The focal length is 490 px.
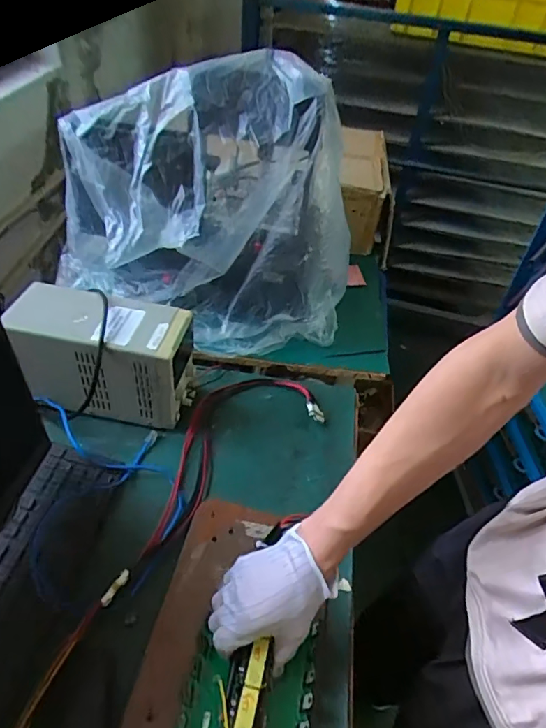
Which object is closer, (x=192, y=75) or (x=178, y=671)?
(x=178, y=671)

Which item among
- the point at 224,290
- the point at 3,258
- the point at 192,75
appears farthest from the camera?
the point at 3,258

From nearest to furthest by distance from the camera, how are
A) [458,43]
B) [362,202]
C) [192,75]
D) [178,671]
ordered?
1. [178,671]
2. [192,75]
3. [362,202]
4. [458,43]

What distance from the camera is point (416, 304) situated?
6.506 feet

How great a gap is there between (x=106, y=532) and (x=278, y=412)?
1.043 ft

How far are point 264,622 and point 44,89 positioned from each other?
121.0 cm

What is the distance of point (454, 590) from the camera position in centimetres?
60.1

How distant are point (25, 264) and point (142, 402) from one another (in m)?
0.71

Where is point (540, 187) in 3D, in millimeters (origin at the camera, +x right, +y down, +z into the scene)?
(992, -655, 1818)

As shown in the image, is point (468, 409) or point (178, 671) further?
point (178, 671)

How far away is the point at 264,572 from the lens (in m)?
0.49

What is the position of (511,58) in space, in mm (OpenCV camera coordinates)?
(814, -1043, 1670)

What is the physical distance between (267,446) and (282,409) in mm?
77

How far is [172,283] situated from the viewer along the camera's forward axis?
2.850ft

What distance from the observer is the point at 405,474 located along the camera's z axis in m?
0.43

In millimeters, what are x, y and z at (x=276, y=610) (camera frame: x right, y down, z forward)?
(4, 237, 471)

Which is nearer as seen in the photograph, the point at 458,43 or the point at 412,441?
the point at 412,441

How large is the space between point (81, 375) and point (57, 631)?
328 millimetres

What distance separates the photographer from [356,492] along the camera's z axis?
1.483 feet

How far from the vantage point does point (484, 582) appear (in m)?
0.49

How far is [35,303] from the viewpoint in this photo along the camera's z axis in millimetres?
688

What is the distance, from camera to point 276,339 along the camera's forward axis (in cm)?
89.0

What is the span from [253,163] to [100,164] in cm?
28.5
